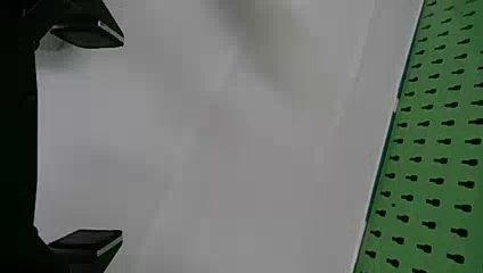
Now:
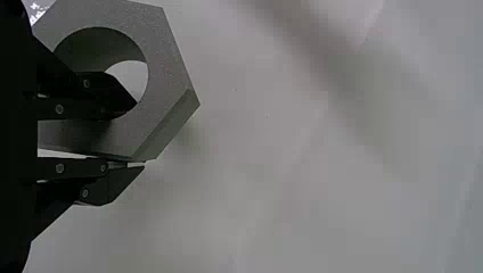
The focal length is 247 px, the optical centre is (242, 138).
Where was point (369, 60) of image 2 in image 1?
[271, 12]
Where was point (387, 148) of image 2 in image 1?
[285, 81]
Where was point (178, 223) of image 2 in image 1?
[129, 141]
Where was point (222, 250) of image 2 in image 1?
[167, 159]
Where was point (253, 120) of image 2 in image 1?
[180, 60]
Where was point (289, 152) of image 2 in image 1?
[212, 85]
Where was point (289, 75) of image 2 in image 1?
[207, 23]
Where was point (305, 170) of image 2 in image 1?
[225, 98]
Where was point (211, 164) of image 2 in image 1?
[150, 95]
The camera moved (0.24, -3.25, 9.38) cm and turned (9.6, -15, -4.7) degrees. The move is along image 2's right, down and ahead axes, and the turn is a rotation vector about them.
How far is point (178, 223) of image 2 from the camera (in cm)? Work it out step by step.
Match in image 1: (129, 141)
Lens distortion: small
With the camera's turn undone = (129, 141) rotated by (-9.6, 15, 4.7) degrees = (198, 175)
Disparity in y = 175 - 223 = -48 px
Pixels from centre = 175 - 138 = 37 px
Depth = (focal length * move down - pixels from centre * move ahead) / disparity = (247 * (-3.25) - 37 * 9.38) / (-48) = (-802.75 - 347.06) / (-48) = -1149.81 / (-48) = 24.0 cm
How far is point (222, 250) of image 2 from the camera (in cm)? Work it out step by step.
Match in image 1: (167, 159)
Lens distortion: small
With the camera's turn undone = (167, 159) rotated by (-9.6, 15, 4.7) degrees = (230, 196)
Disparity in y = 196 - 250 = -54 px
Pixels from centre = 196 - 138 = 58 px
Depth = (focal length * move down - pixels from centre * move ahead) / disparity = (247 * (-3.25) - 58 * 9.38) / (-54) = (-802.75 - 544.04) / (-54) = -1346.79 / (-54) = 24.9 cm
